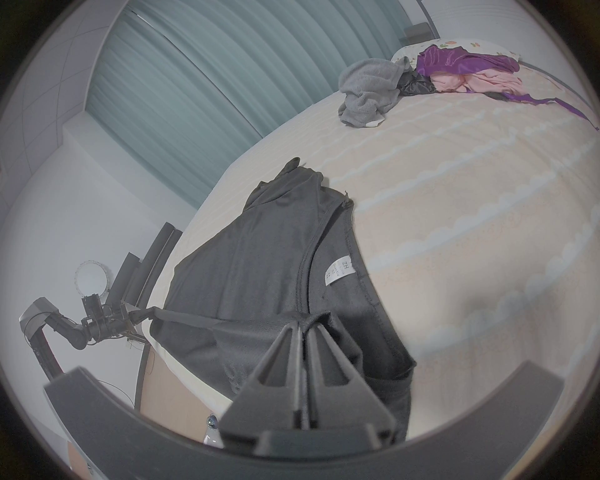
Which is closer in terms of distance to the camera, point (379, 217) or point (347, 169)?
point (379, 217)

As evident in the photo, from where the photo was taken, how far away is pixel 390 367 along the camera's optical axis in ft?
0.28

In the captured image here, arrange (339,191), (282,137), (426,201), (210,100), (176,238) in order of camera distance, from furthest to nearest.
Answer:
1. (176,238)
2. (210,100)
3. (282,137)
4. (339,191)
5. (426,201)

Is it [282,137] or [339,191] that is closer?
[339,191]

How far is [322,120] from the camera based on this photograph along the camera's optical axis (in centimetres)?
49.4

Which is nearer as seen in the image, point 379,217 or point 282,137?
point 379,217

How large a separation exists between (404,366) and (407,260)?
83 mm

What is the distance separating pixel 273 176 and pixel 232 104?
1.41m

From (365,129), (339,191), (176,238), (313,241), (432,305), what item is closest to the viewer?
(432,305)

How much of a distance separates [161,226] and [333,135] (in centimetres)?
252.5

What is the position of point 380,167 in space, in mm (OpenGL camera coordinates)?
(114, 101, -201)

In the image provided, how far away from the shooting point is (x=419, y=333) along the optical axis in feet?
0.29

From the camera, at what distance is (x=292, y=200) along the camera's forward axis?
268 millimetres

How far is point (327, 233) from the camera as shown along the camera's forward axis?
190 millimetres

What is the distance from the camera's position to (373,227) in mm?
160

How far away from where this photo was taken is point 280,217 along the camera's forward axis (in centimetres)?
26.6

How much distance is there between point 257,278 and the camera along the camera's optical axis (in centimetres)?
21.5

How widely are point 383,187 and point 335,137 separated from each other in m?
0.24

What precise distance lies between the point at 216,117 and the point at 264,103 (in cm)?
51.4

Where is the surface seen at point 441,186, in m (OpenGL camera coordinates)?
(0.149, 0.056, -0.132)

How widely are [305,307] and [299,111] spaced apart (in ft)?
5.22

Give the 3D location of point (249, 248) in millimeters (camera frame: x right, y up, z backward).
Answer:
(-86, -14, -270)

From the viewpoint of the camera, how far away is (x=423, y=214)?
0.436 ft
